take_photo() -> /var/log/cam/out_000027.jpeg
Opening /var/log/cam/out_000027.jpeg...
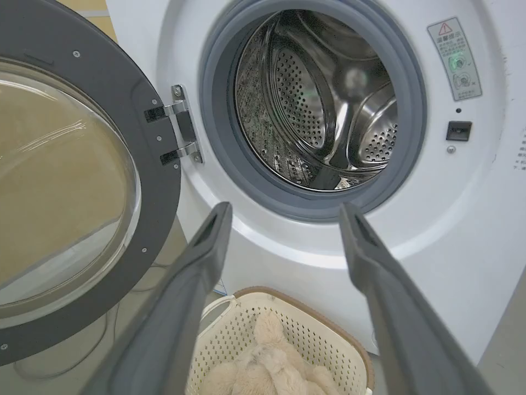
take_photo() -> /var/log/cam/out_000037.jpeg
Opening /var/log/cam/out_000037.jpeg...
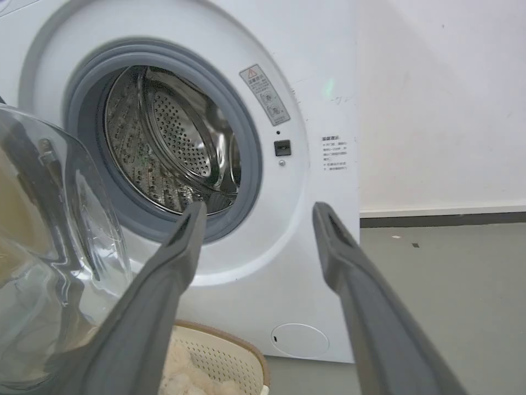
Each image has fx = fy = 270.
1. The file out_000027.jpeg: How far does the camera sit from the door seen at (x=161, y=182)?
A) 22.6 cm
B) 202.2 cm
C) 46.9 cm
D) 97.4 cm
C)
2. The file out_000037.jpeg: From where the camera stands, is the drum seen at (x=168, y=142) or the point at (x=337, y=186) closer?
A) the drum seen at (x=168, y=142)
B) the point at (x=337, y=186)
B)
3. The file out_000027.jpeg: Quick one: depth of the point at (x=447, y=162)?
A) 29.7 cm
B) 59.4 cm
A)
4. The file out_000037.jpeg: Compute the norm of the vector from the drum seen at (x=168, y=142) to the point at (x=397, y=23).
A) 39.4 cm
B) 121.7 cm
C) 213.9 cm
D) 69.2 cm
D)
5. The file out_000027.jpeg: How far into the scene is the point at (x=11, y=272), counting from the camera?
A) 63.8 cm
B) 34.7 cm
B)
